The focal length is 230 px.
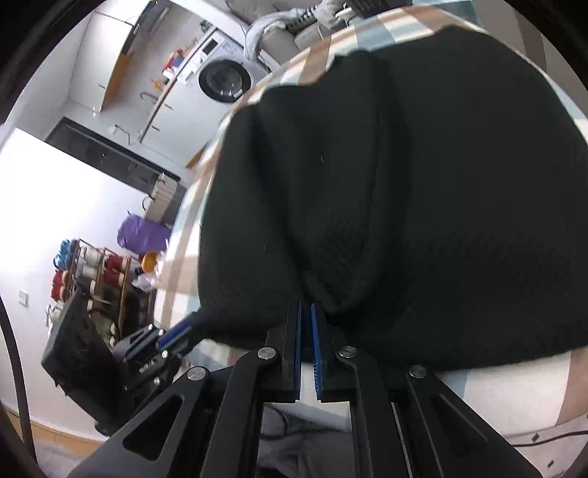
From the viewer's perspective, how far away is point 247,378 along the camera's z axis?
0.216 feet

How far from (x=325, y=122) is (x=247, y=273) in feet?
0.49

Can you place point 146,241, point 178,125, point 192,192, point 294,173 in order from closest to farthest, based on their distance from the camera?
point 294,173
point 192,192
point 146,241
point 178,125

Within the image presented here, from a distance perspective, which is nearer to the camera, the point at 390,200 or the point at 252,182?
the point at 390,200

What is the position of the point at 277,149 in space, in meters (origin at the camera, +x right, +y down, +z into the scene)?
(-0.026, -0.104, 0.206)

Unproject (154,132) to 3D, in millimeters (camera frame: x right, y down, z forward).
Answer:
(-2025, -1651, 2257)

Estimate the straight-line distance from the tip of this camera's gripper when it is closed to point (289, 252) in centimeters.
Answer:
4.7

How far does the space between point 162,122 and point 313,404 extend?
126.17 inches

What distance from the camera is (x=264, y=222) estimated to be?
0.568ft

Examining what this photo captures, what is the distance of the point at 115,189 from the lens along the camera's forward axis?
1586 millimetres

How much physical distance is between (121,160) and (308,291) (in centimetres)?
379.7

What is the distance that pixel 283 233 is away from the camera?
0.541 ft

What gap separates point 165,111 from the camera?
1920 millimetres

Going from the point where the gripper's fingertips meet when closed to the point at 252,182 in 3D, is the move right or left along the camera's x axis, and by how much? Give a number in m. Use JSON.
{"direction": "left", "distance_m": 0.048}

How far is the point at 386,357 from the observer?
0.11m

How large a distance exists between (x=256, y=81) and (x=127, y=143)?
223.0cm

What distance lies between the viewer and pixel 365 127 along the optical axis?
149 millimetres

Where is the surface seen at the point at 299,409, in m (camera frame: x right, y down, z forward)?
(-0.002, 0.108, 0.130)

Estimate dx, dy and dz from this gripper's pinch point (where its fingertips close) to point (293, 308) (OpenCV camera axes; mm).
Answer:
(-6, -7, -11)

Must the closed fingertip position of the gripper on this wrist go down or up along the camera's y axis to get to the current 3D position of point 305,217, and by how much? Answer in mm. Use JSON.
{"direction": "up", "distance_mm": 62}

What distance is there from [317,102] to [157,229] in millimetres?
1738

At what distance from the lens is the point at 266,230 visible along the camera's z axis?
17.0cm

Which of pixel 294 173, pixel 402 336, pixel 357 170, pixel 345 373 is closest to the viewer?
pixel 345 373

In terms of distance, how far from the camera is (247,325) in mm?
155

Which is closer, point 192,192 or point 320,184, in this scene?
point 320,184

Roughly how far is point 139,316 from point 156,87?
114.16 inches

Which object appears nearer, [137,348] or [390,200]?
[390,200]
